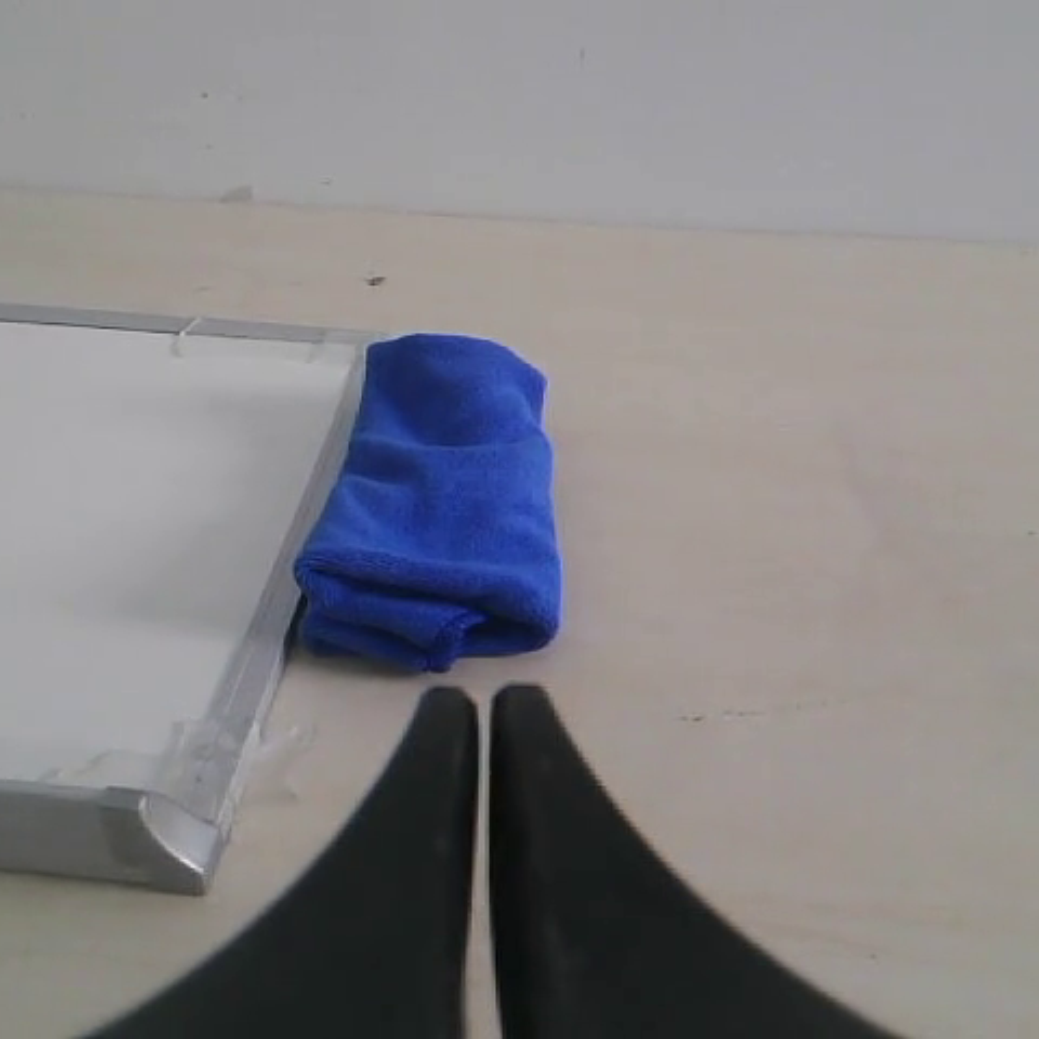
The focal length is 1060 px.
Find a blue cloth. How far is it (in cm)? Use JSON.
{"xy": [438, 520], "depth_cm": 37.9}
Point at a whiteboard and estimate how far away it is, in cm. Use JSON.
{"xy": [27, 542], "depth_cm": 40.3}
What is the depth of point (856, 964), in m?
0.278
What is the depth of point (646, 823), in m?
0.311
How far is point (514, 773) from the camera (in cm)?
9.5
